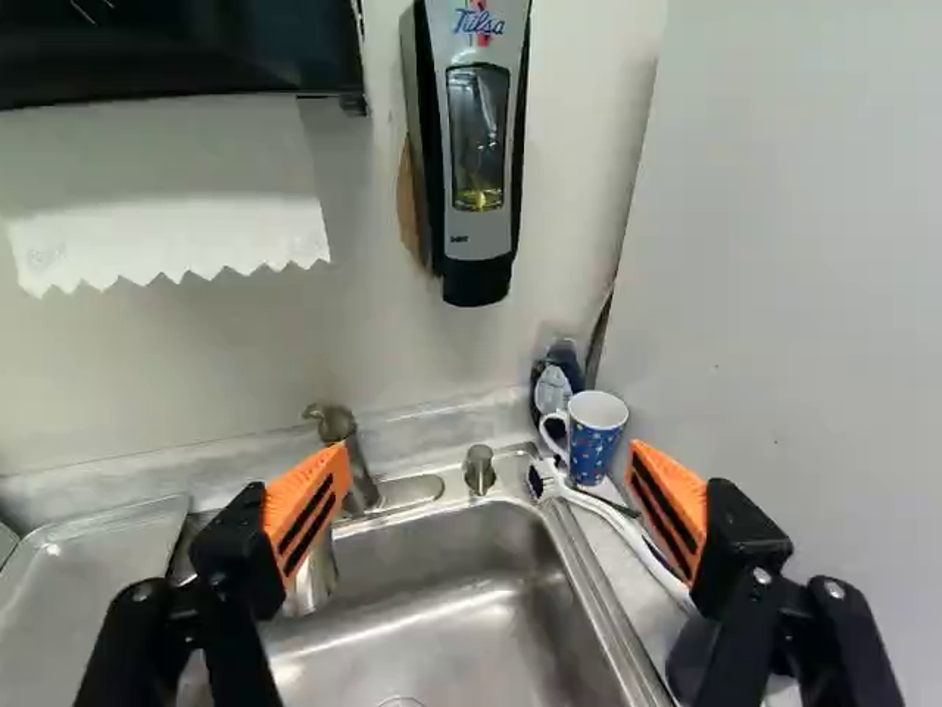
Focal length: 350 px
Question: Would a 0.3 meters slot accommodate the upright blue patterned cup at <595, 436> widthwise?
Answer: yes

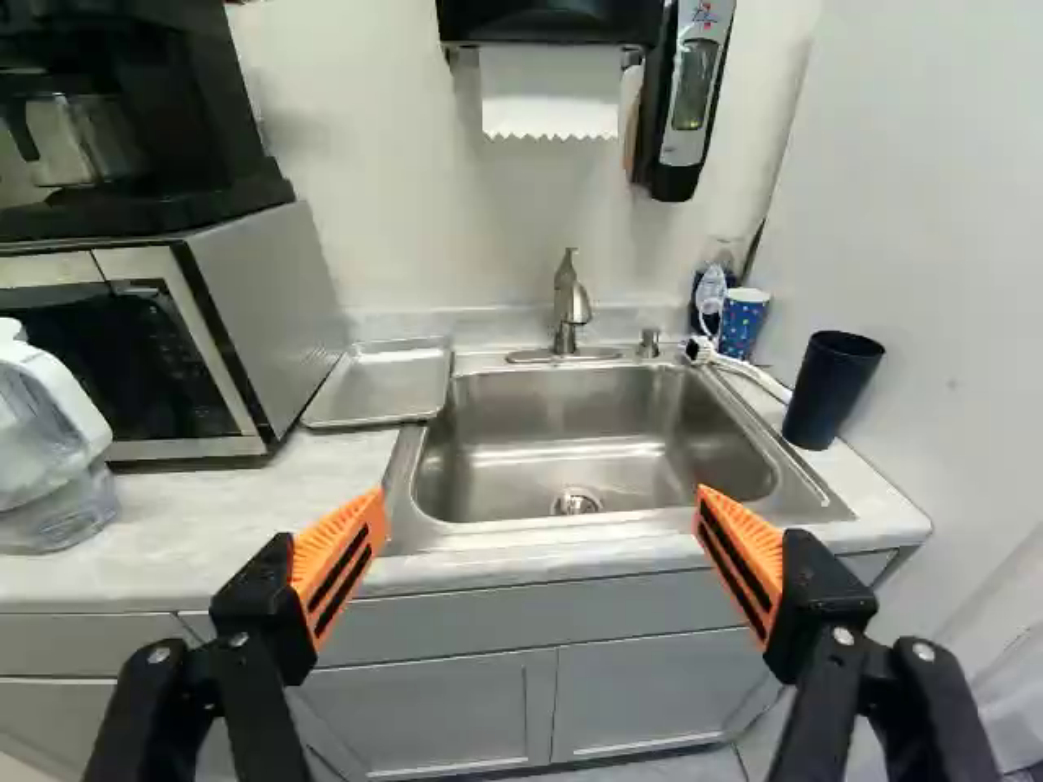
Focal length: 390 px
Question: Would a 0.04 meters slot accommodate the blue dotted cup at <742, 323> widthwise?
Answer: no

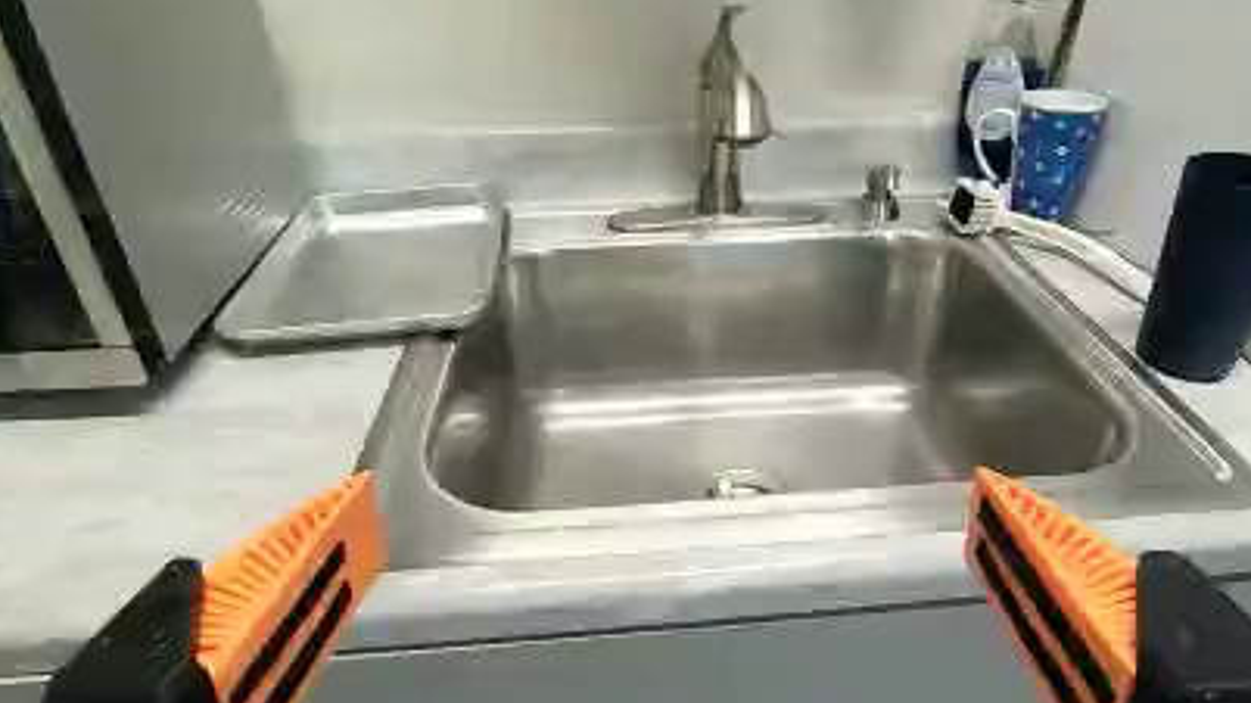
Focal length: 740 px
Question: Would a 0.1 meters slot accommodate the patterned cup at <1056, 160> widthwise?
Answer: yes

